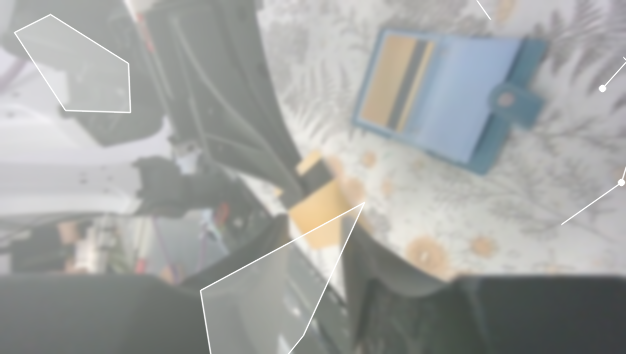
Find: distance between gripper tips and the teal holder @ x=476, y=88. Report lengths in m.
0.181 m
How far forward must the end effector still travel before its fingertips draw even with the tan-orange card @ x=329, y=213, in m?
0.023 m
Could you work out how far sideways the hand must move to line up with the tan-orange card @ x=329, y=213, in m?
right: 0.009 m
